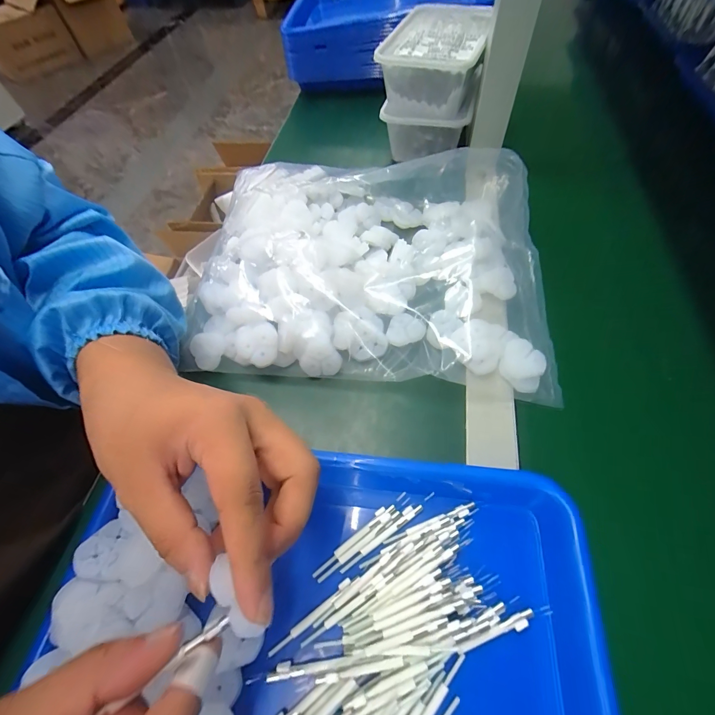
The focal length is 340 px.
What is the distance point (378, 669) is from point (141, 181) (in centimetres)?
201.4

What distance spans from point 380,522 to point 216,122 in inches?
83.12

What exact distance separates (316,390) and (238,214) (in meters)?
0.23

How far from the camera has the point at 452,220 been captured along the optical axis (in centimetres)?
38.2

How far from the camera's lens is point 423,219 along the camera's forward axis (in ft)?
1.29

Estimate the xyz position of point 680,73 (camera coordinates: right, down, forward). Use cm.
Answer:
(50.9, -44.7, 53.1)

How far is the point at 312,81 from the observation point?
1.886 feet

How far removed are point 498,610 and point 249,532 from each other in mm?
172

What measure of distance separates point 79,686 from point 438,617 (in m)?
0.18

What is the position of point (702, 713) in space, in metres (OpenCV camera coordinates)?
(0.539, 0.557, 0.527)

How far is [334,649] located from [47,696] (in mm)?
144

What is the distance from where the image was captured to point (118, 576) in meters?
0.22

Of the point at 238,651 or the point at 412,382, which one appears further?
the point at 412,382

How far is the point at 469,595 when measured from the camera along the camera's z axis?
0.700 ft

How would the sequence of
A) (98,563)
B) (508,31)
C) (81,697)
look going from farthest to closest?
(508,31)
(98,563)
(81,697)

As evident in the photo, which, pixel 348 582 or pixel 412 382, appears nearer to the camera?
pixel 348 582

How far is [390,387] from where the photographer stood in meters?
0.30

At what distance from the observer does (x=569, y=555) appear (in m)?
0.23

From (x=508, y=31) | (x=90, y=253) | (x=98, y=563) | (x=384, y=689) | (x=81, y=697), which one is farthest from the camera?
(x=508, y=31)

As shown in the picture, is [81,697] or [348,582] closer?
[81,697]

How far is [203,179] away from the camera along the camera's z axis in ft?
2.88

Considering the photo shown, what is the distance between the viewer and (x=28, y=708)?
0.12m

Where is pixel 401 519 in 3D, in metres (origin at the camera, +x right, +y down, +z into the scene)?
(0.031, 0.117, 0.243)
